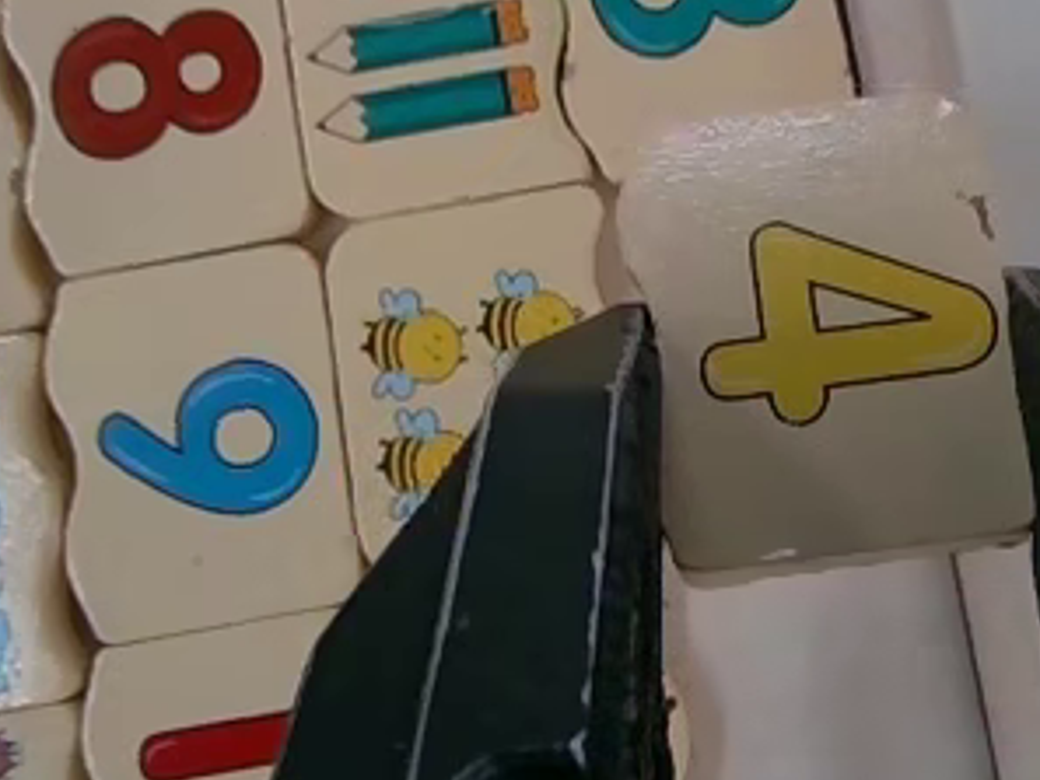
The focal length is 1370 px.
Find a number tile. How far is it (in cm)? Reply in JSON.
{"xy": [807, 246], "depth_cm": 9.7}
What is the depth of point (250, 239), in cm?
13.4
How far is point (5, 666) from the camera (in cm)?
13.0
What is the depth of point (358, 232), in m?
0.13
